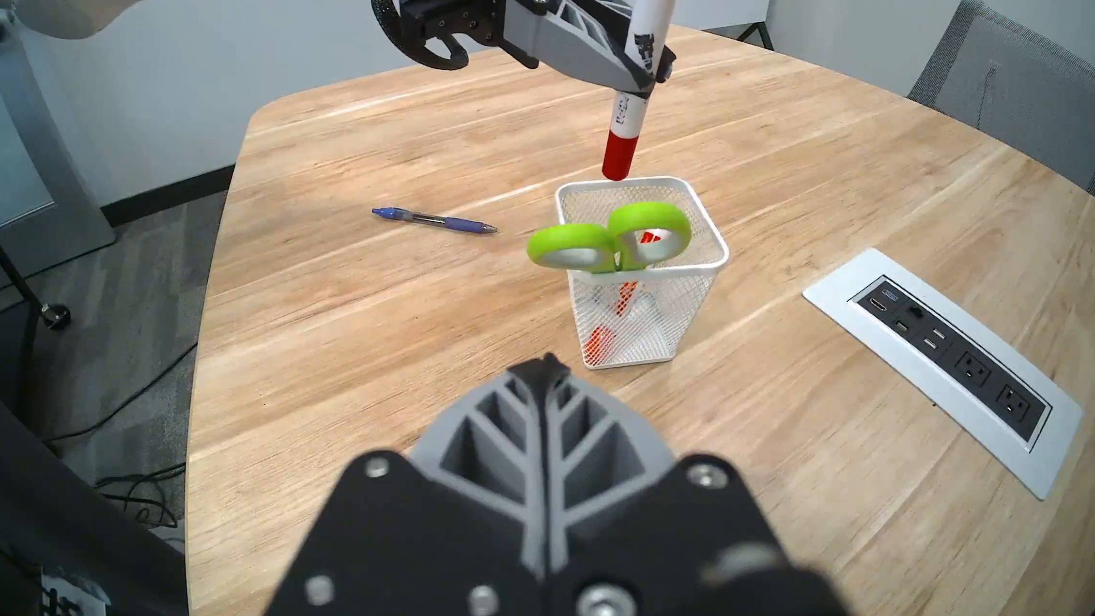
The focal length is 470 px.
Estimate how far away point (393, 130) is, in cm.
66.5
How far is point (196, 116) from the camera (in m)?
1.75
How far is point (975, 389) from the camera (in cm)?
30.6
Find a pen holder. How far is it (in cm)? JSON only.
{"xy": [707, 275], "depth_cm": 27.1}
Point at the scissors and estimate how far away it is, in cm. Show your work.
Pixel: (610, 238)
Opposite edges: (537, 264), (688, 221)
Size in the image = sqrt((688 - 537)^2 + (264 - 221)^2) = 157 px
Actual size: about 7.5 cm
Depth = focal length * actual size / size in the image = 470 * 7.5 / 157 = 22.5 cm
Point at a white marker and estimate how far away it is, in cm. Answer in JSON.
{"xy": [642, 43], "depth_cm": 21.0}
